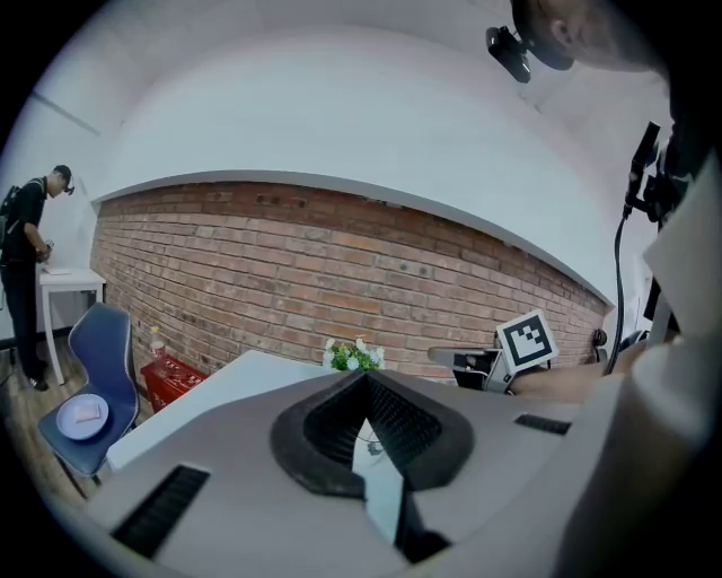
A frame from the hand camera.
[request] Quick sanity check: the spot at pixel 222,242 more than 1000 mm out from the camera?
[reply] no
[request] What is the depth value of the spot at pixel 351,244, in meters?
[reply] Approximately 0.639 m.
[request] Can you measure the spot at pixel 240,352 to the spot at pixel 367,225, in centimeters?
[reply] Somewhere around 75.4 cm.
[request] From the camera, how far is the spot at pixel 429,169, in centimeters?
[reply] The depth is 50.3 cm.
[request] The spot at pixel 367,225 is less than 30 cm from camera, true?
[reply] no
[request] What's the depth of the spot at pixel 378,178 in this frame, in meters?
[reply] Somewhere near 0.496 m.
